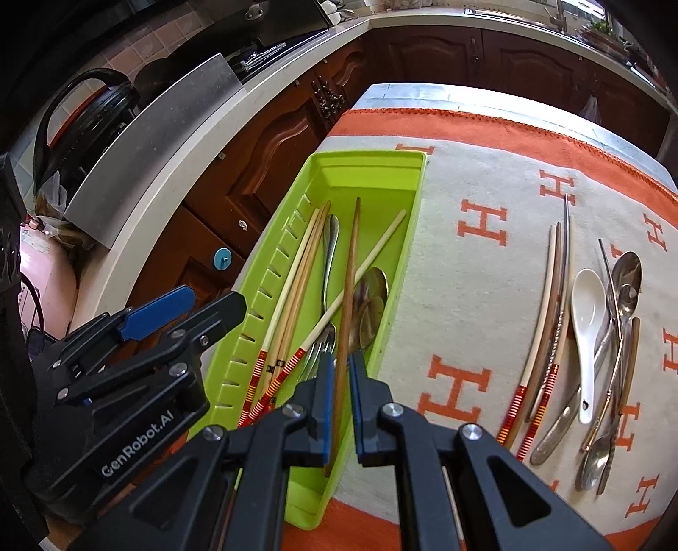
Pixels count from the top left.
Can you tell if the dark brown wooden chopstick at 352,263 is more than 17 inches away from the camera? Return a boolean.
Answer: false
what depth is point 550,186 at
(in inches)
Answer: 7.5 inches.
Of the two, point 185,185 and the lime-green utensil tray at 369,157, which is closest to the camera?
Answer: That would be the lime-green utensil tray at 369,157.
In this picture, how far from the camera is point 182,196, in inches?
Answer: I'd estimate 10.6 inches.
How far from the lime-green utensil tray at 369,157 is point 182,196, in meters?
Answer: Looks like 0.231 meters.
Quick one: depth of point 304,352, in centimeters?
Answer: Its depth is about 19.6 centimeters.
